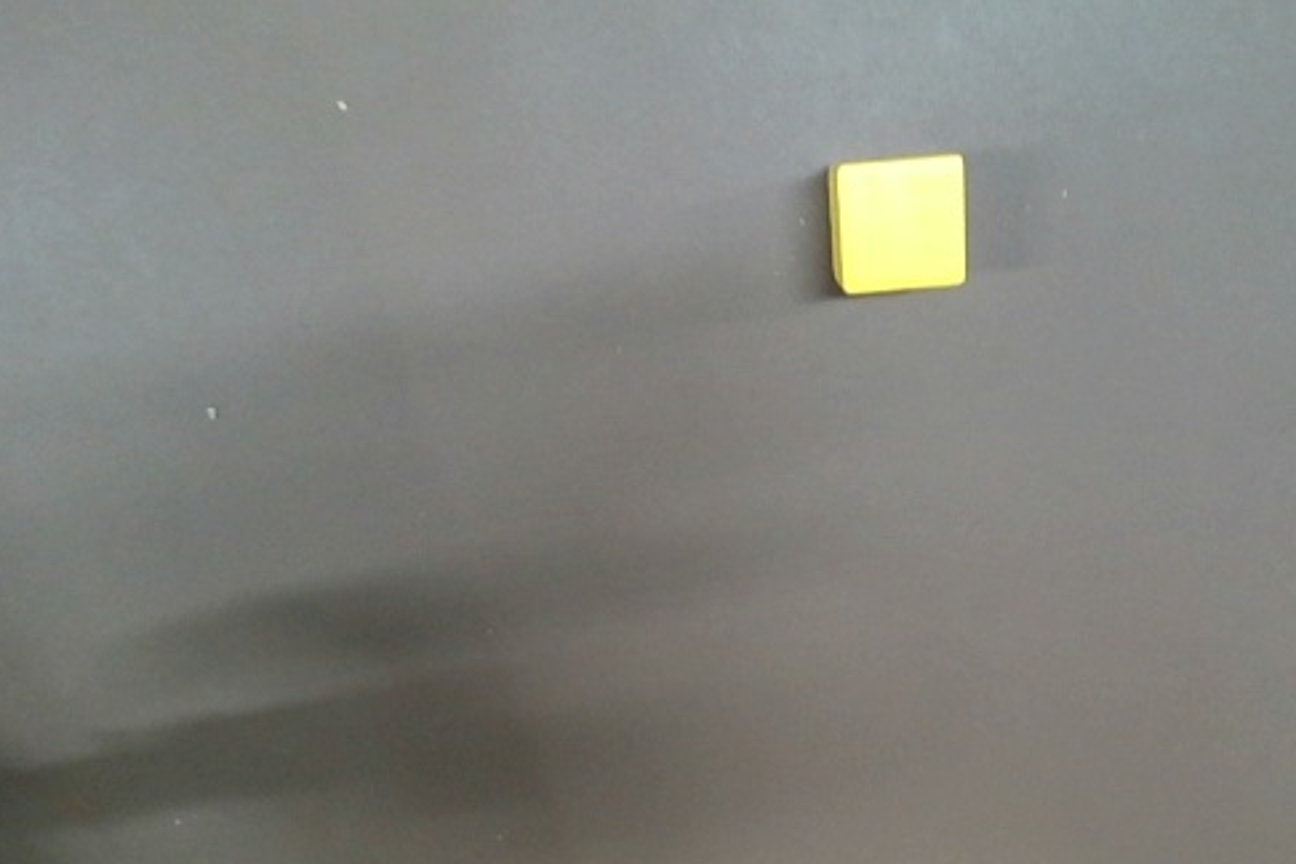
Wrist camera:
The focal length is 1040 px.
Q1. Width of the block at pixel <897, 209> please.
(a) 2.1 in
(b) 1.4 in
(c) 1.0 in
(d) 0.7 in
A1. a

